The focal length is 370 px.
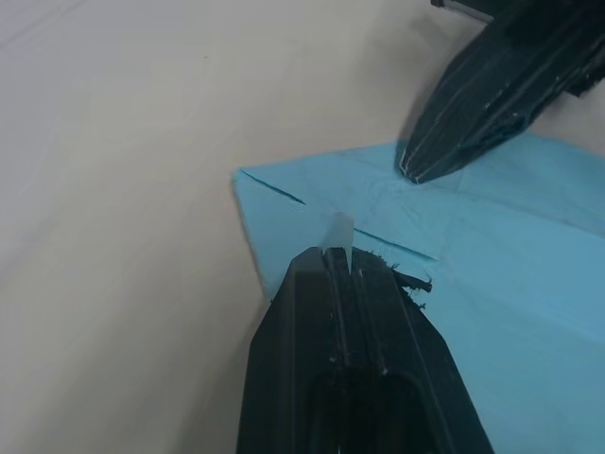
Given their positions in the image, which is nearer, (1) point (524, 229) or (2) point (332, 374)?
(2) point (332, 374)

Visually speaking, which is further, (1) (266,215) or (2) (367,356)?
(1) (266,215)

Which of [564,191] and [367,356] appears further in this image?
[564,191]

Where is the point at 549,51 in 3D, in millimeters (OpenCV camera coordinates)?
(65, -46, 97)

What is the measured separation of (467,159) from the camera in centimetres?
11.3

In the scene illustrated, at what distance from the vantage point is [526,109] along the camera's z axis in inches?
3.97

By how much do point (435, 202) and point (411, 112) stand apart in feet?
0.135

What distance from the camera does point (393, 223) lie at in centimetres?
10.7

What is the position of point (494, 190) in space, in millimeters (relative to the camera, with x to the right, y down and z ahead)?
(59, -11, 114)

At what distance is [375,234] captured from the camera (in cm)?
10.5

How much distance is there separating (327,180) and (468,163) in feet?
0.146

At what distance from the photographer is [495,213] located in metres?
0.110

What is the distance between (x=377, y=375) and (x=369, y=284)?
0.018 meters

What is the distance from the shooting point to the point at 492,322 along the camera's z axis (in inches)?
3.77

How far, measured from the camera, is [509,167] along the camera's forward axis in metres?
0.118

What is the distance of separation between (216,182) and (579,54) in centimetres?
10.4

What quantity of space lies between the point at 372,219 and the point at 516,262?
4.2cm

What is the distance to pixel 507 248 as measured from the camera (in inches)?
4.19

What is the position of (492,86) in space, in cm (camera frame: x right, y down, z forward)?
(5.2, -3.8, 10.2)

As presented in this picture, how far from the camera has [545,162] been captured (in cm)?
12.0

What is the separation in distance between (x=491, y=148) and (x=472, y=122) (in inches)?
0.55
